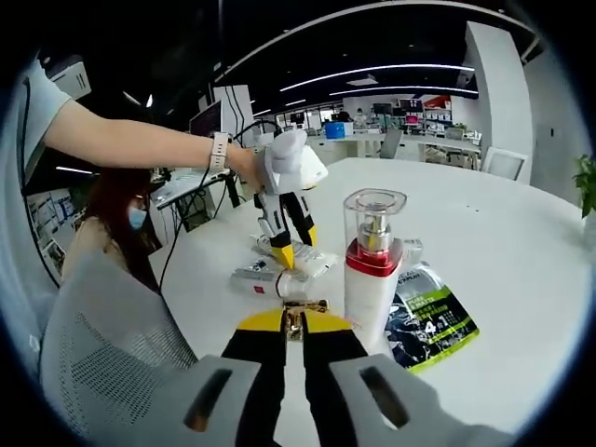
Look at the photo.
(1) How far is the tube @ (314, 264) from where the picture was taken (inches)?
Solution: 11.7 inches.
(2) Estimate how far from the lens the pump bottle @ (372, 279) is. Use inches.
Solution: 4.9 inches.
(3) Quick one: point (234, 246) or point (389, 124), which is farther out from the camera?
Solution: Point (389, 124).
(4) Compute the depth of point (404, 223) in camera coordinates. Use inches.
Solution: 15.2 inches.
